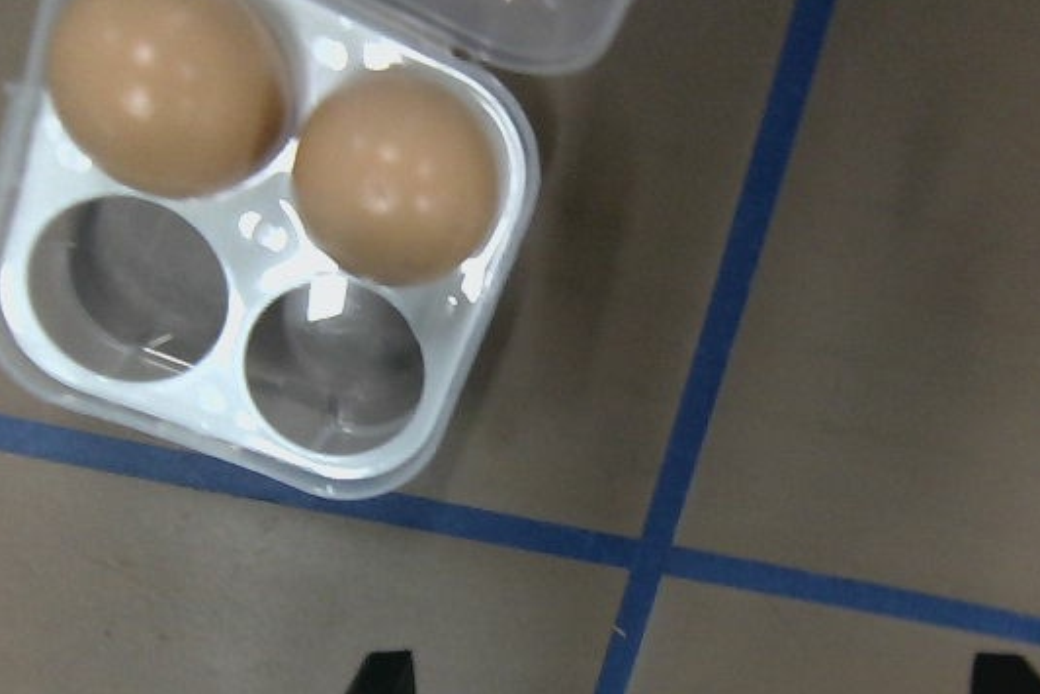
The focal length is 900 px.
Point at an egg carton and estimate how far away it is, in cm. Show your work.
Position in the image: (194, 323)
Edge pixels: (8, 123), (499, 296)
Apparent size = √((499 − 8)² + (296 − 123)²) = 521 px
Real size ≈ 12.3 cm
Distance from the camera = focal length × real size ÷ apparent size = 900 × 12.3 ÷ 521 = 21.2 cm
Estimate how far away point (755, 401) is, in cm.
25.8
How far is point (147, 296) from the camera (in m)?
0.226
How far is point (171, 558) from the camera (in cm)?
25.1
